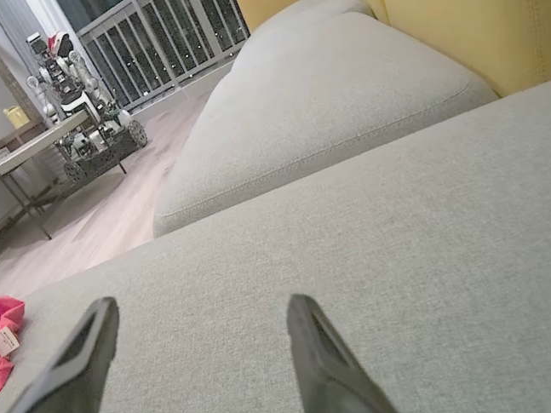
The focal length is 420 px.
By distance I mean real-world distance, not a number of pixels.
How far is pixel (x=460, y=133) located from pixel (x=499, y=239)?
Around 0.152 m, point to point.
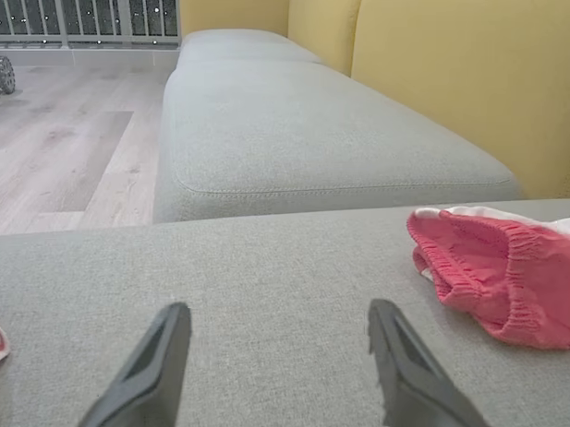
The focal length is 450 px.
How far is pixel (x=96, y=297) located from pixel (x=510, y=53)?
Around 0.778 m, point to point.
